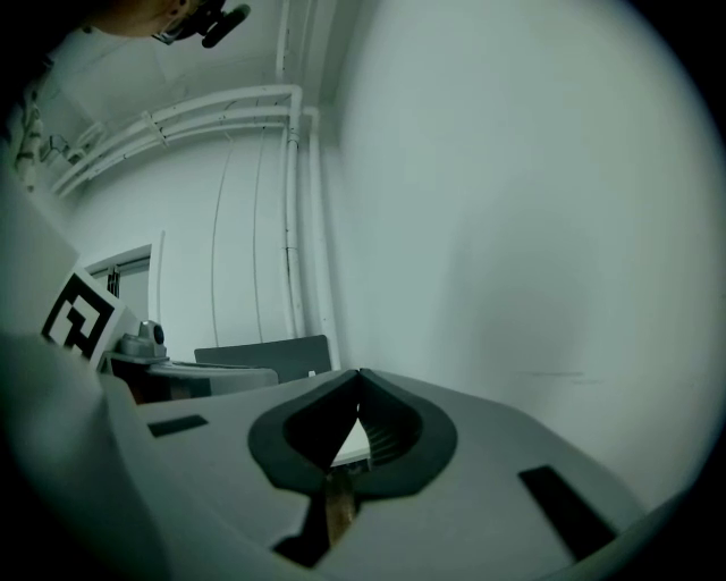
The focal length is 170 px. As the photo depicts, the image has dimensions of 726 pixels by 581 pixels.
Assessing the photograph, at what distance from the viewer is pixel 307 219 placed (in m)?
1.136

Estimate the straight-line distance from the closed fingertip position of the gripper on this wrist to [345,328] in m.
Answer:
1.024

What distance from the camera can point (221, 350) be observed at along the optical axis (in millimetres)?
775

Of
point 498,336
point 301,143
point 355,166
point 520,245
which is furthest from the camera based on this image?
point 301,143

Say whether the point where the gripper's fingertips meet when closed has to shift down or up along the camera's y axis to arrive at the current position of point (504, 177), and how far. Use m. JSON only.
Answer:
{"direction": "up", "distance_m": 0.263}

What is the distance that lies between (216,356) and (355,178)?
1.363m

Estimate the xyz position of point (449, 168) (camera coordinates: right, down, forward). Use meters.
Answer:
(0.224, -0.304, 0.355)

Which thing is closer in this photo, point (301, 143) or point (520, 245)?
point (520, 245)

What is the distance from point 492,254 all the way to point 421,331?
34.8 cm

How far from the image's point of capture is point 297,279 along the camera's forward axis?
100.9cm

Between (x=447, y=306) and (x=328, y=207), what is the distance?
1111mm

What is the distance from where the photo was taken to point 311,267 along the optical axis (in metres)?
1.099

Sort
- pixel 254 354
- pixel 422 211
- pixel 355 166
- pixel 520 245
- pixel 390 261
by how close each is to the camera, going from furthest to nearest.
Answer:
1. pixel 355 166
2. pixel 254 354
3. pixel 390 261
4. pixel 422 211
5. pixel 520 245

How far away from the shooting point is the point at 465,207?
13.41 inches

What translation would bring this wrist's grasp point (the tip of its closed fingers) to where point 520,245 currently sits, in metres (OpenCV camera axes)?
(0.292, -0.131, 0.133)

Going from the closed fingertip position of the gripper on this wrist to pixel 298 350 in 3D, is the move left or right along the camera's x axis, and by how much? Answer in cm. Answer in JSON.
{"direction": "left", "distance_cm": 33.1}

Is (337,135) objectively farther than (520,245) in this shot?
Yes

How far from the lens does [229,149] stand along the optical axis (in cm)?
102.9

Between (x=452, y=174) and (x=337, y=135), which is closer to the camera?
(x=452, y=174)

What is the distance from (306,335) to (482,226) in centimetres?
102.4

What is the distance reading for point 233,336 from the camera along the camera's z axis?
35.90 inches

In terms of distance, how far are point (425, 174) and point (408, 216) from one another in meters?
0.151

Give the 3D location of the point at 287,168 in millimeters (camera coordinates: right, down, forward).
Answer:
(-547, -904, 1084)

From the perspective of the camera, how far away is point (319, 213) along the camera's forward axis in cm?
108.9

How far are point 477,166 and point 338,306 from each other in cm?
99.7

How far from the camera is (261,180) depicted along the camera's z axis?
1.075m

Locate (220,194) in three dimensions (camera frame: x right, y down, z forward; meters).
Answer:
(-1.042, -0.705, 0.981)
